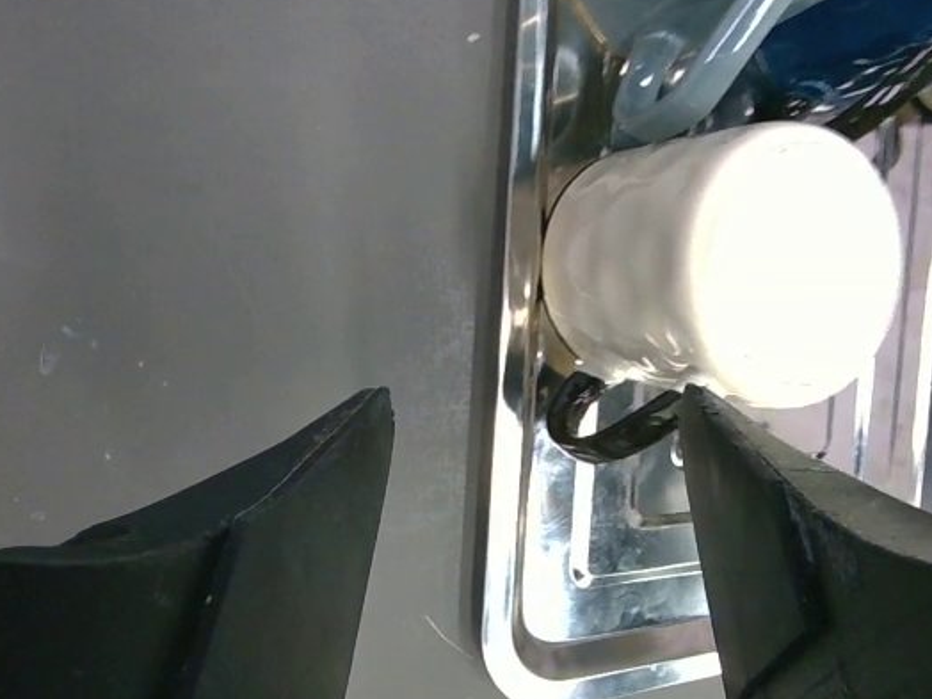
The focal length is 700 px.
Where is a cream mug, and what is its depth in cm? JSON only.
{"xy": [735, 281], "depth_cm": 18.5}
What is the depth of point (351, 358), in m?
0.23
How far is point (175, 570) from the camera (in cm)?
6.4
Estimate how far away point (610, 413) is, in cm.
27.2
